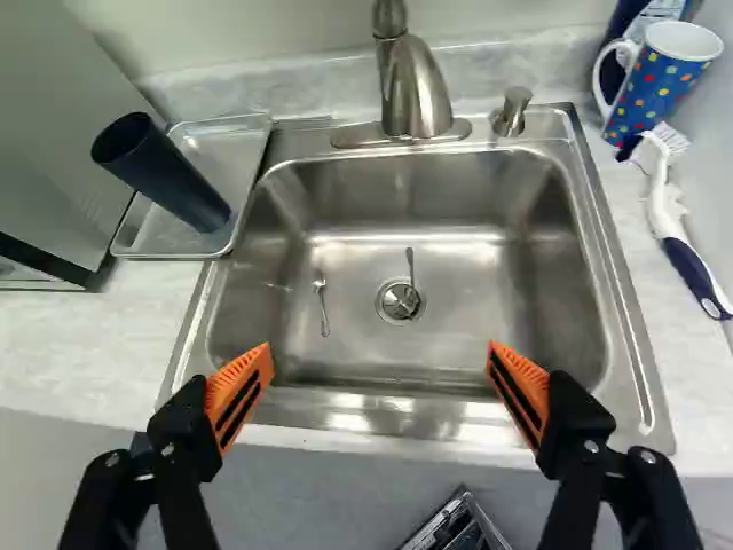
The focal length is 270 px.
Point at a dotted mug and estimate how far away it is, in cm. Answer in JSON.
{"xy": [665, 65], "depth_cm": 31.6}
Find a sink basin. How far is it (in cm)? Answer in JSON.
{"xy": [502, 224], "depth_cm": 56.7}
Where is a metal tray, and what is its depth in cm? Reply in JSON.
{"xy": [225, 148], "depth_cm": 56.1}
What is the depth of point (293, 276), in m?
0.637
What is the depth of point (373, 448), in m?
0.329
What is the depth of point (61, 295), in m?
0.485
